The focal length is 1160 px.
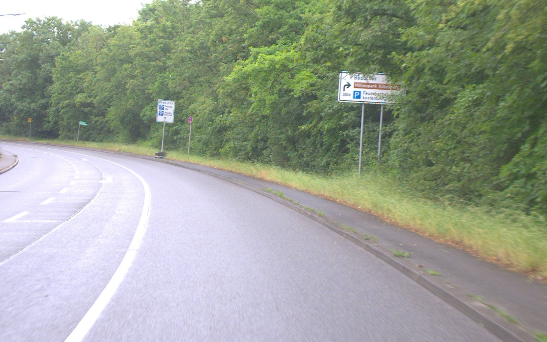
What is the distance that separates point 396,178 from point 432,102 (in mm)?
4040

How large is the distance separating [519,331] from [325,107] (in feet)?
108

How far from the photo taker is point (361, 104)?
39875 mm

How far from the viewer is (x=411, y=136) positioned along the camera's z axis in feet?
104

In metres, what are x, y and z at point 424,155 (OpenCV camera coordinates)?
(4.11, -0.41, 31.52)

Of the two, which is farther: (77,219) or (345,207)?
(345,207)

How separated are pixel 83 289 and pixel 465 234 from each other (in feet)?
22.4

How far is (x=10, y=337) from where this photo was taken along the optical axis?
29.8 feet

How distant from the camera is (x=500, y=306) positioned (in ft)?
34.3

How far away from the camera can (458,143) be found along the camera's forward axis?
26029 millimetres

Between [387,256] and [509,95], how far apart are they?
7897 millimetres

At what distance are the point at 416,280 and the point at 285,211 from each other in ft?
41.3

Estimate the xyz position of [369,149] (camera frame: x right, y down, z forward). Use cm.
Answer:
(327, -72, 3938)

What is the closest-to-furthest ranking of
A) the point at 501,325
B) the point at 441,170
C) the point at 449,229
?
the point at 501,325 < the point at 449,229 < the point at 441,170

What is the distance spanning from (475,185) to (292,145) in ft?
95.4

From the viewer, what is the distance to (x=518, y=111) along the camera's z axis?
23.0m

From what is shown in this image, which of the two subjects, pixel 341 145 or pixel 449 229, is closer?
pixel 449 229

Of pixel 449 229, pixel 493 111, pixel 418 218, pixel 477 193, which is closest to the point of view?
pixel 449 229

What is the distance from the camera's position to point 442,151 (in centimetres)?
2865

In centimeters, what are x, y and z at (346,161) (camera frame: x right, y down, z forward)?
(271, -36, 4315)

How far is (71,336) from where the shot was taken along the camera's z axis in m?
9.22

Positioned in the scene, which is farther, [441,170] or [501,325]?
[441,170]

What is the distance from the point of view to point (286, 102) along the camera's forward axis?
4709 cm
